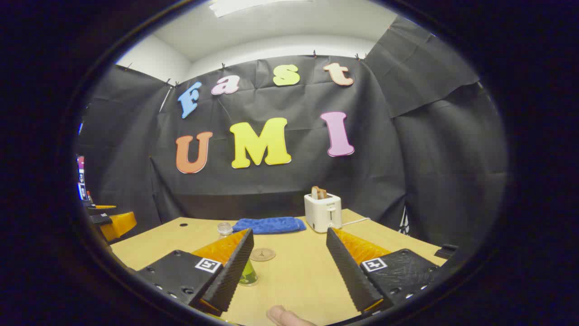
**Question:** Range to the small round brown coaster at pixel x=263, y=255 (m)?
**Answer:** 0.408

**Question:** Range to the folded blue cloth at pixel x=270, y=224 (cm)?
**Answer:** 64.0

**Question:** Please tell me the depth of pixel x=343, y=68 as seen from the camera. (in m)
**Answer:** 0.826

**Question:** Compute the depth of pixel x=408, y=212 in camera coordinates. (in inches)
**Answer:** 25.0

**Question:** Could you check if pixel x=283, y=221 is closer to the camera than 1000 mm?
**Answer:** Yes.

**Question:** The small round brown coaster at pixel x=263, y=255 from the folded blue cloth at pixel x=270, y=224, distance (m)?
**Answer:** 0.234

